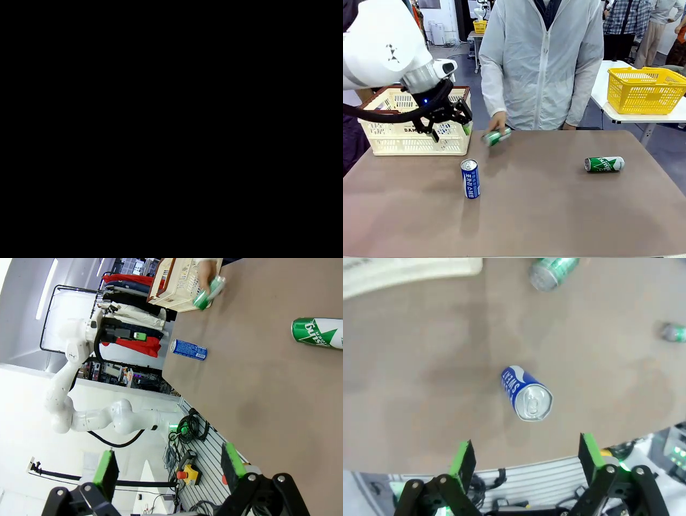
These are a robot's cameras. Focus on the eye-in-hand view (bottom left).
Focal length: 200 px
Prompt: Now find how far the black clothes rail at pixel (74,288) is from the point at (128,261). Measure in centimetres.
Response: 640.4 centimetres.

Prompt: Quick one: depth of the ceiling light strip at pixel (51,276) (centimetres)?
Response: 253.9 centimetres.

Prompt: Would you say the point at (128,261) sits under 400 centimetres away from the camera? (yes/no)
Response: No.

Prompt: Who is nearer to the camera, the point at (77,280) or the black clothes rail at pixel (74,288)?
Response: The black clothes rail at pixel (74,288).

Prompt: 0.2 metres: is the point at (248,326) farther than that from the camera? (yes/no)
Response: Yes.

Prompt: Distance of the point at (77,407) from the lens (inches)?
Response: 77.3 inches.

